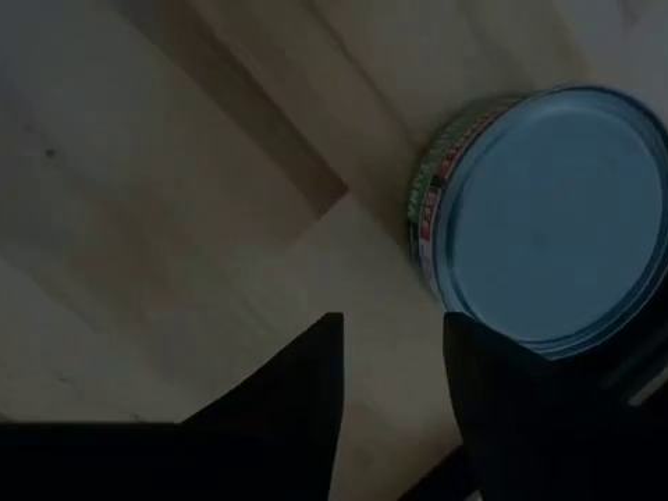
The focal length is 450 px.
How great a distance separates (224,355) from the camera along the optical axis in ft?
0.508

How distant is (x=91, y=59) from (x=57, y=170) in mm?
32

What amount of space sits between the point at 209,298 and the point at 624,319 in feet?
0.433

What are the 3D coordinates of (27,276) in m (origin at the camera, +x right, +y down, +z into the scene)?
(-0.091, 0.008, 0.137)

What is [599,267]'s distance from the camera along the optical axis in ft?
0.427

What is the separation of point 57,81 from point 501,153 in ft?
0.400

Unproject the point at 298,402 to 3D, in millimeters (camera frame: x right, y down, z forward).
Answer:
(-5, 21, 63)

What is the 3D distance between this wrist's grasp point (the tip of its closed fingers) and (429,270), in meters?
0.032

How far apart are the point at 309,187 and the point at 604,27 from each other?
114mm

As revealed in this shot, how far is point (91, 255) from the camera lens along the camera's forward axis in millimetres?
139

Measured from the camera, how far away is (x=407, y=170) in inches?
5.87

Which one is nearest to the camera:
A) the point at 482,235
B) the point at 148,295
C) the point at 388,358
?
the point at 482,235

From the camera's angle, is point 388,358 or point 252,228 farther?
point 388,358

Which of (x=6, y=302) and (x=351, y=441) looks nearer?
(x=6, y=302)

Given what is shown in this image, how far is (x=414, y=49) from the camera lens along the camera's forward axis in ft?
0.458

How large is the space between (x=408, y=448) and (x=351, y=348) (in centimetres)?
5.3

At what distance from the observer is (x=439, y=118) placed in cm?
14.6

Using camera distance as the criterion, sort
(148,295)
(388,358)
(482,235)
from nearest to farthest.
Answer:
1. (482,235)
2. (148,295)
3. (388,358)

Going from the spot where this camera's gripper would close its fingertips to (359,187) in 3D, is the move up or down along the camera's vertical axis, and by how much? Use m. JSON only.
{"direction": "up", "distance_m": 0.040}

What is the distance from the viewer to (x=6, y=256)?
135mm

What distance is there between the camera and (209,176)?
13.9 cm

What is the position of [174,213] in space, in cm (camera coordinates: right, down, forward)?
(-4.8, -1.1, 14.0)

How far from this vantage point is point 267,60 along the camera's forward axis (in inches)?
5.25

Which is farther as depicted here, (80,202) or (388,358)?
(388,358)

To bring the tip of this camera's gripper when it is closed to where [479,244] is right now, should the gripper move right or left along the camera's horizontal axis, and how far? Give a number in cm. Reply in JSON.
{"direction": "right", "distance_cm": 2.5}

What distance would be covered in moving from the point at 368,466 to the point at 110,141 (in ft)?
0.484

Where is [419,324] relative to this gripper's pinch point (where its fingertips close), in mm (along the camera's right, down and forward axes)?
(16, 8, 56)
